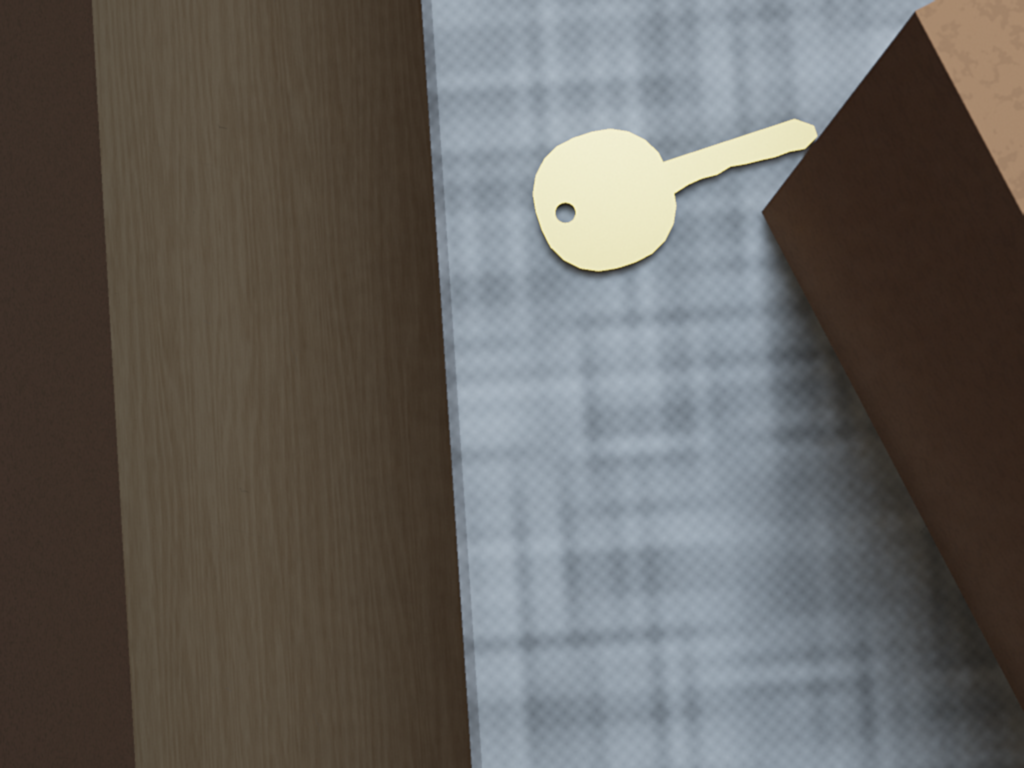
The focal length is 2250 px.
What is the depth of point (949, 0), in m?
0.256
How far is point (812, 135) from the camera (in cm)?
42.3
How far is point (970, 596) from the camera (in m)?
0.414
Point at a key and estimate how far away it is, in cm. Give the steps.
Position in the image: (634, 190)
Endpoints: (539, 222), (814, 131)
Apparent size = √((814 - 539)² + (222 - 131)²) = 290 px
Physical size ≈ 5.5 cm
Depth = focal length · physical size / apparent size = 2250 · 5.5 / 290 = 42.7 cm
